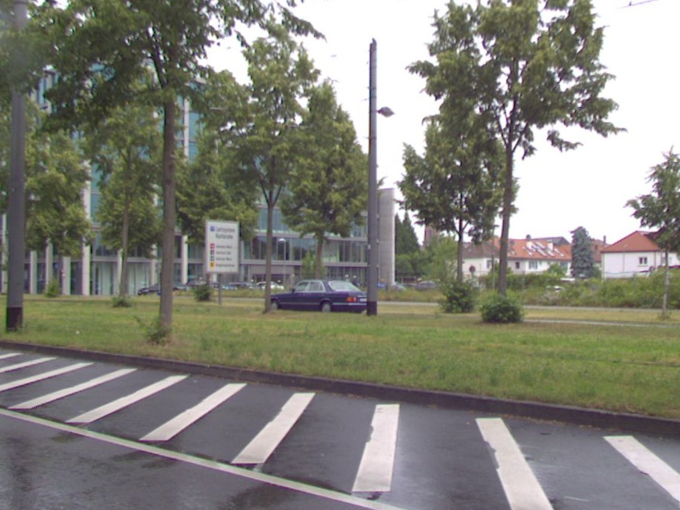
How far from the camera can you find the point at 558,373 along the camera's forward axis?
10591 mm

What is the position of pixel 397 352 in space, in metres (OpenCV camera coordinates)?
(1.05, 1.70, 14.26)

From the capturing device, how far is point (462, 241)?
124 ft

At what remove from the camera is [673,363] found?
38.7 feet

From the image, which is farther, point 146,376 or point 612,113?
point 612,113

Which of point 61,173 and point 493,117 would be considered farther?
point 61,173

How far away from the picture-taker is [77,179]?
43079 mm

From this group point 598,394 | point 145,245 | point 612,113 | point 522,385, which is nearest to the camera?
point 598,394

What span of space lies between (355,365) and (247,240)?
129 feet

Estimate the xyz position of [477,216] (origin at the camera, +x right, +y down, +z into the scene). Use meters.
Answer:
(6.50, -1.79, 37.32)

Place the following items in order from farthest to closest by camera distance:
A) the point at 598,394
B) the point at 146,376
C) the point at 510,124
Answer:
the point at 510,124
the point at 146,376
the point at 598,394

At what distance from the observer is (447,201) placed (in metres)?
37.5

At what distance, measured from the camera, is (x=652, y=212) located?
31.4 meters

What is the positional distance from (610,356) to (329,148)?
18970 millimetres

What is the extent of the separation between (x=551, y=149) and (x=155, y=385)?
14347 millimetres

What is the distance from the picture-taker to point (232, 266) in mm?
47151

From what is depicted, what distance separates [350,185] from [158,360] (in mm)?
31489

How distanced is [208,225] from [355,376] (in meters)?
39.3

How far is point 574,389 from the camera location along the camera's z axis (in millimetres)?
8826

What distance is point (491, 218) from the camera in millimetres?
37655

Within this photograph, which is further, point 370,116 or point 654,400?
point 370,116

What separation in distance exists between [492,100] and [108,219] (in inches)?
1565

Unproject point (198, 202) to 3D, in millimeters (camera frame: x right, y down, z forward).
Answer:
(-8864, -3219, 50754)
